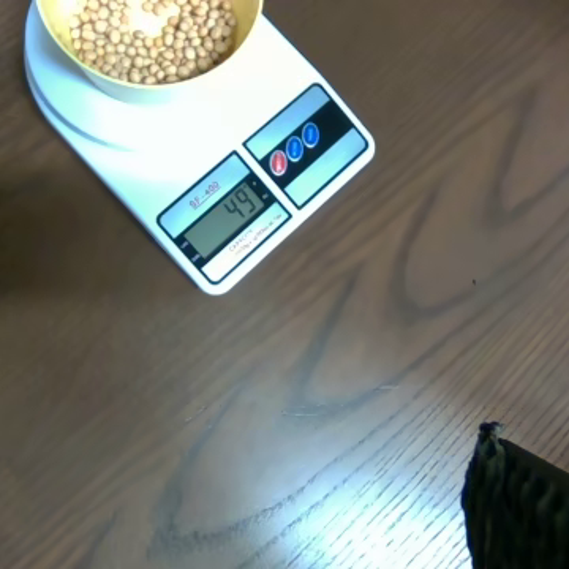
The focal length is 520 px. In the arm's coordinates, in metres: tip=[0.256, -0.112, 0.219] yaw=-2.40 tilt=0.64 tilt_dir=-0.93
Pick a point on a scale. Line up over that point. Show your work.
Scale: at (223, 163)
Spot straight below the gripper: (193, 405)
Gap right in the image: about 0.015 m
Gap up in the image: about 0.149 m
Image right, in the arm's axes = (cos(yaw), sin(yaw)) = (cos(-2.40), sin(-2.40)) = (-0.737, -0.675)
Image up, in the arm's axes = (-sin(yaw), cos(yaw)) = (0.675, -0.737)
Move = gap right * image right + gap up * image up = 0.015 * (-0.737, -0.675) + 0.149 * (0.675, -0.737) = (0.090, -0.120) m
New position = tip + move = (0.256, -0.112) + (0.090, -0.120) = (0.346, -0.232) m
Distance to move = sqrt(0.090^2 + (-0.120)^2) = 0.150 m
Lined up before moving (within 0.02 m)? 0.150 >= 0.02, so no
